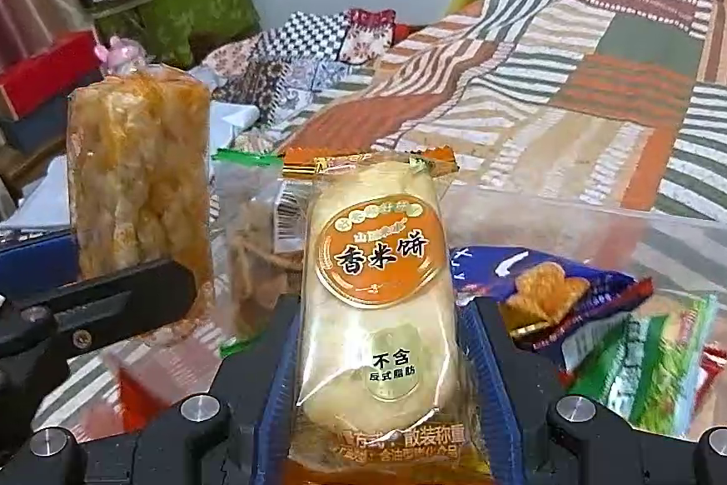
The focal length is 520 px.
- Compare the depth of the orange label at pixel (380, 249) and the green packet at pixel (644, 365). Which is farther?
= green packet
- Jaw opening for the orange label at pixel (380, 249)? Use centimetres.
= 3.0
